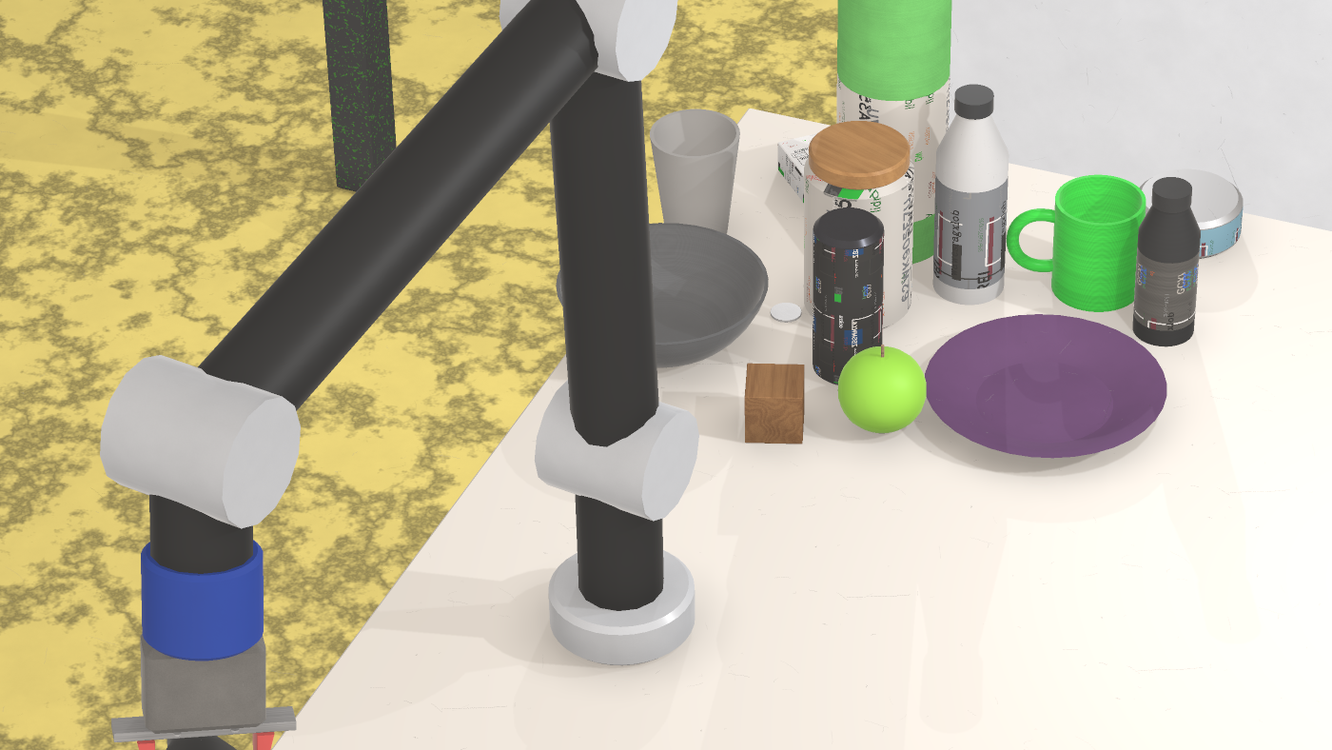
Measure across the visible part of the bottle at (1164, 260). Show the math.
True size ≈ 4.6 cm
Endpoints: (1137, 259), (1198, 263)
Size in the image = √((1198 − 1137)² + (263 − 259)²) = 61 px
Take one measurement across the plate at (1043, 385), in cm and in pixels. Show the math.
True size ≈ 18.0 cm
Endpoints: (927, 385), (1165, 385)
Size in the image = 1165 − 927 = 238 px
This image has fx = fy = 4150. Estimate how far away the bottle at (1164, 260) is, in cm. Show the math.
Distance = focal length × true size ÷ size in the image = 4150 × 4.6 ÷ 61 = 313.0 cm
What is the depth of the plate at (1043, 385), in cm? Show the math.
Distance = focal length × true size ÷ size in the image = 4150 × 18.0 ÷ 238 = 313.9 cm
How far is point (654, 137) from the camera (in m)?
3.284
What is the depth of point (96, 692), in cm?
410.5
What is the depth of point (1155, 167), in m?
3.780
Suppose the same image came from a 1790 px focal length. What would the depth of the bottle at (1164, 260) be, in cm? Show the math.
Distance = focal length × true size ÷ size in the image = 1790 × 4.6 ÷ 61 = 135.0 cm
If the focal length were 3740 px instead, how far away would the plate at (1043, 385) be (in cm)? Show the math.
Distance = focal length × true size ÷ size in the image = 3740 × 18.0 ÷ 238 = 282.9 cm
